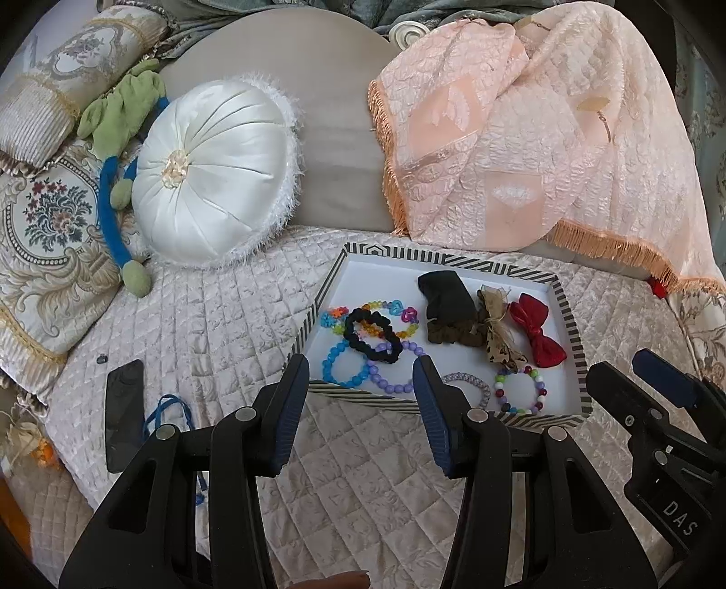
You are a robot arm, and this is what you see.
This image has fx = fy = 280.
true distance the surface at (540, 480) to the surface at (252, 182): 18.1 inches
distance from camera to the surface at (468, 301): 11.9 inches
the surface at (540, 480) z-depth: 2.0 inches
